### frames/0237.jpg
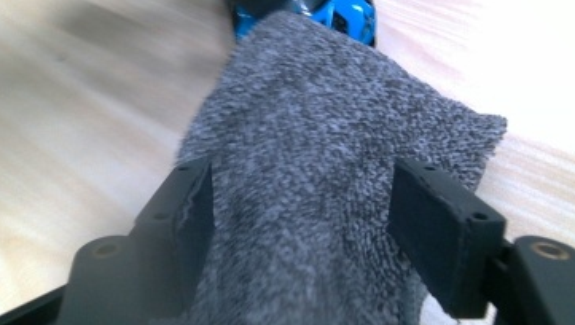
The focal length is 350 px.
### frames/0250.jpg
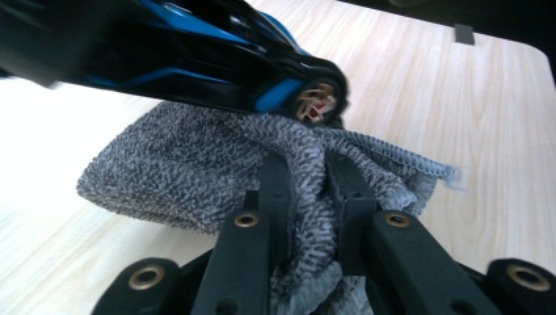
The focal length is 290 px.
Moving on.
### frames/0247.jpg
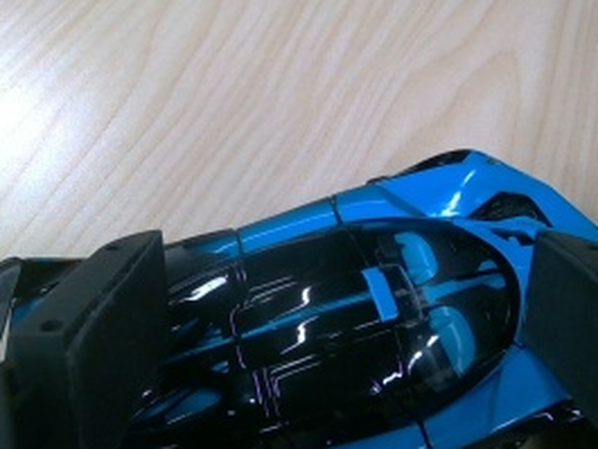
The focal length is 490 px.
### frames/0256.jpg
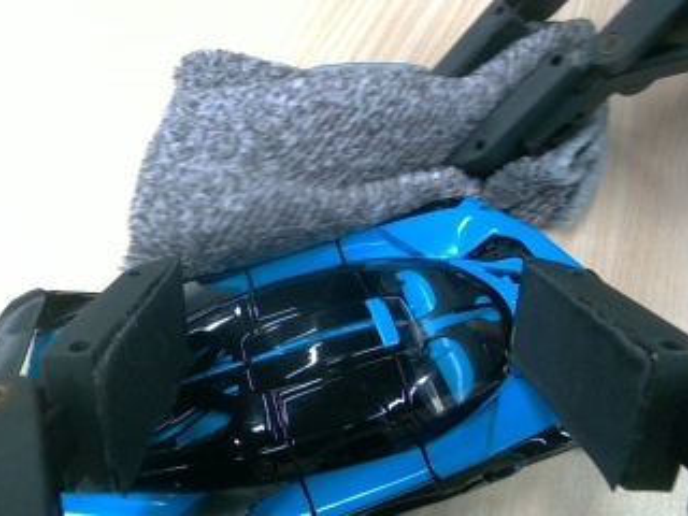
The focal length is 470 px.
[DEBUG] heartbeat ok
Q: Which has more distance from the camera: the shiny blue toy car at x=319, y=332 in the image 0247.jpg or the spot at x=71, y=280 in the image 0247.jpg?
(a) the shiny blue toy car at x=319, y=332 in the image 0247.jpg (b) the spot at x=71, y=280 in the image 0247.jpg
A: (a) the shiny blue toy car at x=319, y=332 in the image 0247.jpg
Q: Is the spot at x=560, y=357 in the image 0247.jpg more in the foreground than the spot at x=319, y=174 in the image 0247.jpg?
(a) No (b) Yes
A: (b) Yes
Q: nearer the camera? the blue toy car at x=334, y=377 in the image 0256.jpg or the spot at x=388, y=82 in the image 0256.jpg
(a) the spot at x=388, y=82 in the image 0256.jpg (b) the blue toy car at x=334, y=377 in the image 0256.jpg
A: (b) the blue toy car at x=334, y=377 in the image 0256.jpg
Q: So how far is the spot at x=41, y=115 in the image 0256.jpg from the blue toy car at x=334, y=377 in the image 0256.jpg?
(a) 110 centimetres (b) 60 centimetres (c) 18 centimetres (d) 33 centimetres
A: (c) 18 centimetres
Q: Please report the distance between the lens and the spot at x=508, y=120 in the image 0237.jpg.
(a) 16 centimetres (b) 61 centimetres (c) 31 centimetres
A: (a) 16 centimetres
